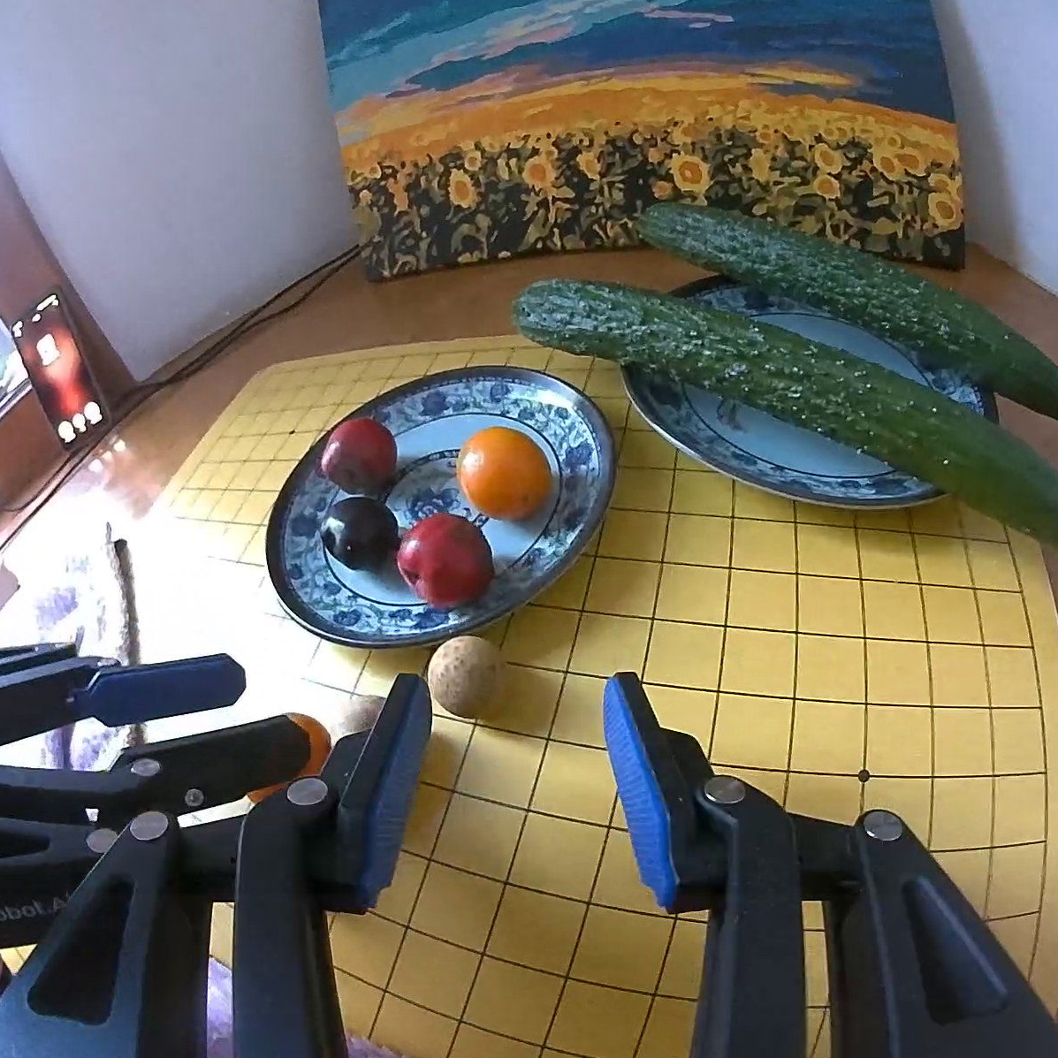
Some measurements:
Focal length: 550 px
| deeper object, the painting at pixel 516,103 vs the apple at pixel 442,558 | painting |
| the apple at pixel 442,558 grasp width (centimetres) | 2.8 |
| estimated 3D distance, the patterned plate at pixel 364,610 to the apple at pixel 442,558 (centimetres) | 4.7 |
